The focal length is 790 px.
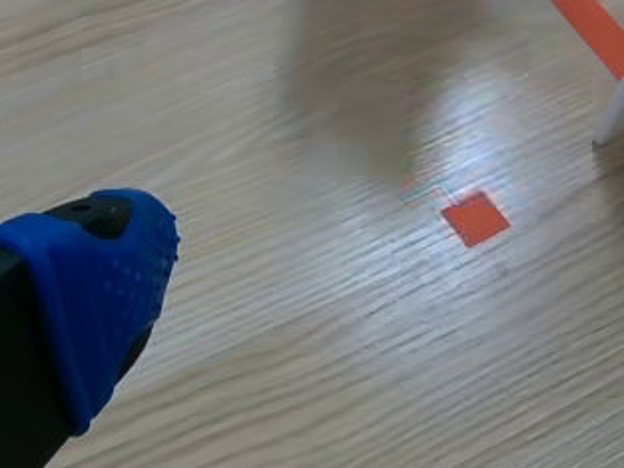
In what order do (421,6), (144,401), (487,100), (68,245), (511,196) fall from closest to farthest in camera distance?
(68,245), (144,401), (511,196), (487,100), (421,6)

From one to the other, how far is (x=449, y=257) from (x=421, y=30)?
0.114 metres

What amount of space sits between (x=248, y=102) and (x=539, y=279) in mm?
142

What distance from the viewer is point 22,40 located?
1.188 feet

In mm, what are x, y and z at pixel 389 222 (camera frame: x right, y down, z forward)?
(31, -5, 303)

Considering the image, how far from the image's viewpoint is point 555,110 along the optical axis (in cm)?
32.0

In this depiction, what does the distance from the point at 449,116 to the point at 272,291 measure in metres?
0.105

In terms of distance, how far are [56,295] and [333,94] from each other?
25.3 centimetres

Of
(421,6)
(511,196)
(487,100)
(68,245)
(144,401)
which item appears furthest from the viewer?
(421,6)

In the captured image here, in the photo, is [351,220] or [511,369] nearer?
[511,369]

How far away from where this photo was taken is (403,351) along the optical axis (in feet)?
0.917

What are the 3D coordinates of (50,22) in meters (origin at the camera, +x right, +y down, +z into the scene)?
(-0.117, -0.096, 0.366)

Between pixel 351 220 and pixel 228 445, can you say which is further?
pixel 351 220

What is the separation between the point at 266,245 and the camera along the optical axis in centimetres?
30.3

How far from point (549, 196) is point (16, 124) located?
0.727 feet

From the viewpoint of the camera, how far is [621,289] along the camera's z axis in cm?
28.1

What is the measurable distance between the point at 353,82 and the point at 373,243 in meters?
0.078

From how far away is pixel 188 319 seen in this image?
0.293 metres

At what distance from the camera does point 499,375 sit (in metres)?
0.272

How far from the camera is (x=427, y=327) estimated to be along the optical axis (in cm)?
28.2

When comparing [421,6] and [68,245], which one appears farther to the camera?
[421,6]

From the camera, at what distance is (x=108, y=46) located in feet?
1.169

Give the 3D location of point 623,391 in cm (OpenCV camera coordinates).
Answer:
(10.8, 5.5, 26.5)
